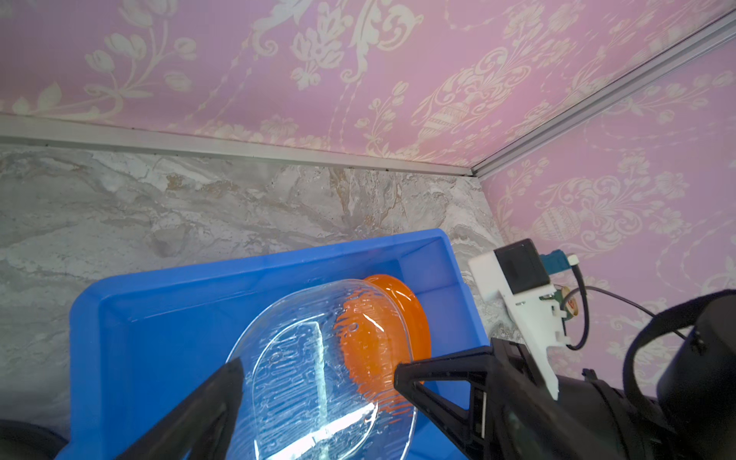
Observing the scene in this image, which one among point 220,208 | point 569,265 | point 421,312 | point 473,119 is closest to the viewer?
point 569,265

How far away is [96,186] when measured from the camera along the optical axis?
0.242 meters

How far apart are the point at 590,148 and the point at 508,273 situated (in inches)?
23.69

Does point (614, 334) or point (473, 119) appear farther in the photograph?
point (614, 334)

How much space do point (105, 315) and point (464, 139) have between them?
1.979 ft

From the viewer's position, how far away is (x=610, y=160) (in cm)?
55.5

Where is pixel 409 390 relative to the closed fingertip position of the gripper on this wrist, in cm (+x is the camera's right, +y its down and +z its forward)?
(3.6, 7.4, 11.6)

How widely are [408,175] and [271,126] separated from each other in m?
0.284

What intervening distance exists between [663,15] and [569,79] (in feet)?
0.396

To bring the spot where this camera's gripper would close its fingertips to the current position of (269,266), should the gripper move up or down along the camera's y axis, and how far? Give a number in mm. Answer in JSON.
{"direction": "up", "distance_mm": 20}

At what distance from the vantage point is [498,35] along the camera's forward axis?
0.324 m

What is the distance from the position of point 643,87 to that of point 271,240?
745 mm

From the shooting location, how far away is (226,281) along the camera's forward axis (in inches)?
8.01

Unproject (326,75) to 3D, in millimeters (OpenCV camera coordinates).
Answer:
(-46, -164, 303)

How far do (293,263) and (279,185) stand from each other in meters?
0.163

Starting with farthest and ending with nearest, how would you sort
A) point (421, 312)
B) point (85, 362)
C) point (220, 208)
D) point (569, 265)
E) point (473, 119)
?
1. point (473, 119)
2. point (421, 312)
3. point (220, 208)
4. point (569, 265)
5. point (85, 362)

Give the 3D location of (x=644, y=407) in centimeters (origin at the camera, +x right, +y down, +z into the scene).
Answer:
(16.4, 10.0, 15.1)

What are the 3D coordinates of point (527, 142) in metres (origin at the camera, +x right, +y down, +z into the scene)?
(0.411, -0.198, 0.653)

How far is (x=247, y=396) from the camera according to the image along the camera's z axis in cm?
21.1

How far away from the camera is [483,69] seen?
14.71 inches

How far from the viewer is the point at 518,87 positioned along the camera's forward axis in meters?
0.445

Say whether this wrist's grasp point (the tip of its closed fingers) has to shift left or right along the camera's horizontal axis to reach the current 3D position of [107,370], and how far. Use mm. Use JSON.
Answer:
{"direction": "left", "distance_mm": 148}

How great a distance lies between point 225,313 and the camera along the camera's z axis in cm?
26.1

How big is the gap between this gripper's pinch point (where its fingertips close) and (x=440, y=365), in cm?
13.1

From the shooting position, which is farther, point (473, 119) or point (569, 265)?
point (473, 119)

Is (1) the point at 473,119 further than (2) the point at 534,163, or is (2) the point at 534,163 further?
(2) the point at 534,163

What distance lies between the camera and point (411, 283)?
411 millimetres
